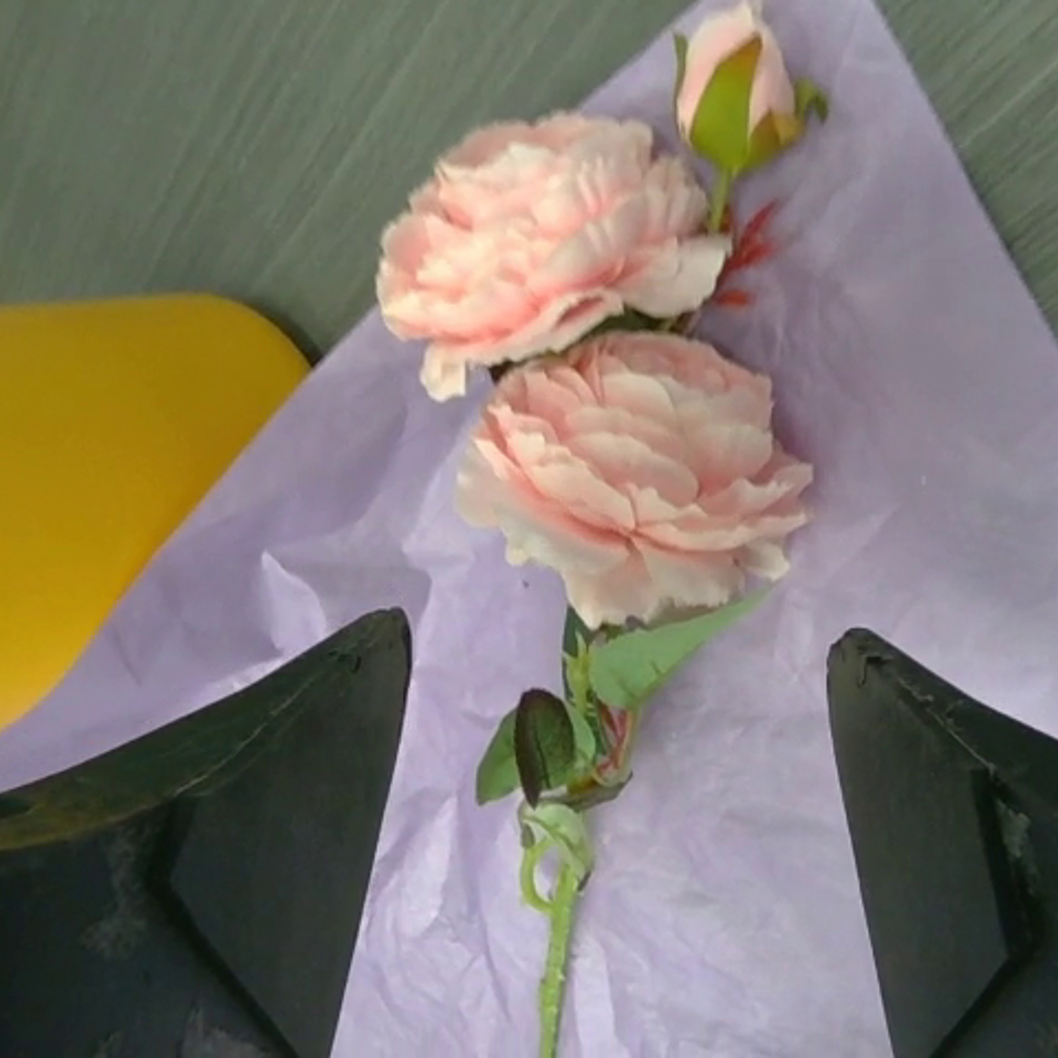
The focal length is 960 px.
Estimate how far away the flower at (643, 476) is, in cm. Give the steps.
True size ≈ 6.0 cm
Edge pixels: (503, 535), (769, 424)
Size in the image = √((769 - 503)² + (535 - 424)²) = 288 px
Distance = focal length · true size / size in the image = 960 · 6.0 / 288 = 20.0 cm
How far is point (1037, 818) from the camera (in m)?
0.07
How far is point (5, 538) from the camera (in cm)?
22.1
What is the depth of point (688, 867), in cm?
27.3
